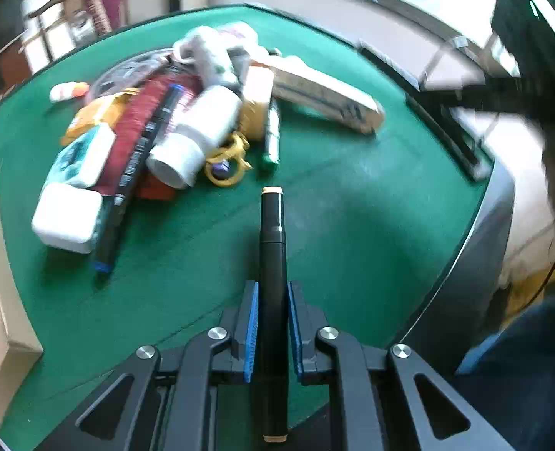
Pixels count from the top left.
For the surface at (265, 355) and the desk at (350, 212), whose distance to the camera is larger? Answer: desk at (350, 212)
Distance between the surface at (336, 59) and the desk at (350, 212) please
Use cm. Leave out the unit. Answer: 31.5
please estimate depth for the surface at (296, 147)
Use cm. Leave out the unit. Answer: 19.8
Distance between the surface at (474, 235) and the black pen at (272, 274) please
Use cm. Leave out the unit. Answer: 20.7
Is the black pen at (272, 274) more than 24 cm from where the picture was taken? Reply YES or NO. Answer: NO.
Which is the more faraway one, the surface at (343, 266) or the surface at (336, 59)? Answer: surface at (336, 59)
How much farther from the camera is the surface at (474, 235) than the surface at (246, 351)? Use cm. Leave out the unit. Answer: 10.2
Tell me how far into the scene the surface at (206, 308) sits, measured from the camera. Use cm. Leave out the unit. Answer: 12.8
